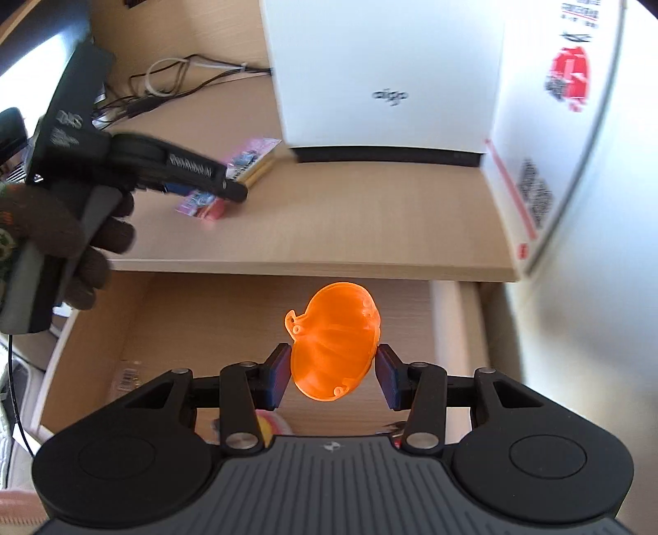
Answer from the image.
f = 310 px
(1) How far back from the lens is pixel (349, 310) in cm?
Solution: Around 12.7 cm.
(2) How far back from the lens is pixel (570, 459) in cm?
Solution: Around 4.1 cm.
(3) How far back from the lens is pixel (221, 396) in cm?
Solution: Around 7.4 cm.
